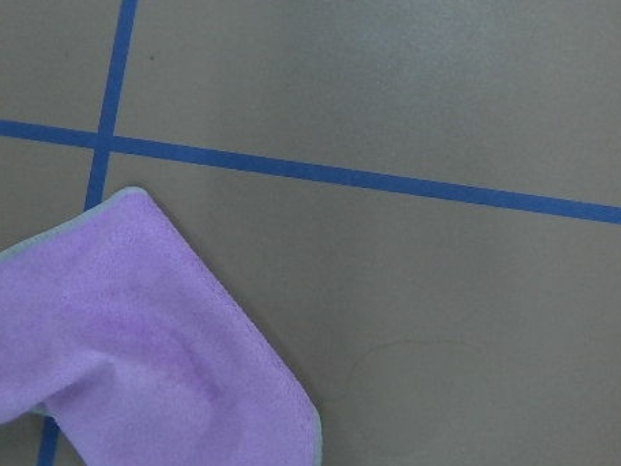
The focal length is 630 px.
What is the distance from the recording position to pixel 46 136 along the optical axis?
0.403 m

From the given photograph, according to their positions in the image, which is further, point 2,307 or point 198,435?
point 2,307

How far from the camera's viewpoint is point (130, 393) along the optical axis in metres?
0.333

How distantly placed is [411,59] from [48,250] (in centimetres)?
25.1

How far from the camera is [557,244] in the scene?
1.215ft

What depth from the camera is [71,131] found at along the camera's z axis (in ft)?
1.318

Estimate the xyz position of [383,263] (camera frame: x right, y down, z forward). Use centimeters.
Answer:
(4.4, 1.9, 37.8)

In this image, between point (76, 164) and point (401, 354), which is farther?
point (76, 164)

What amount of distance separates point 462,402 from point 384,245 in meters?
0.104

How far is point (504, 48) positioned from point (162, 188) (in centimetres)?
22.6

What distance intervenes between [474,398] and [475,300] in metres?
0.058

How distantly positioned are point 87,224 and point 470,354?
0.802 ft

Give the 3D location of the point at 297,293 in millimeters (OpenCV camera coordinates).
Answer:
(-8, 37, 380)

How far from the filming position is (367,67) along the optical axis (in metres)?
0.391

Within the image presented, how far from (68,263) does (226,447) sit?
14.6 centimetres

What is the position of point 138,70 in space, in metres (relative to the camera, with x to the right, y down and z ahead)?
(-0.107, -0.101, 0.403)

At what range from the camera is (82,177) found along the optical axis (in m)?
0.398

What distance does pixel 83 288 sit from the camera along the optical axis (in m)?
0.364

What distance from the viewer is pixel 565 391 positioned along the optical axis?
14.21 inches

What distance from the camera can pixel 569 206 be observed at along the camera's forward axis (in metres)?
0.372

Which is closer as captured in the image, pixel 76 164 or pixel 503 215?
pixel 503 215
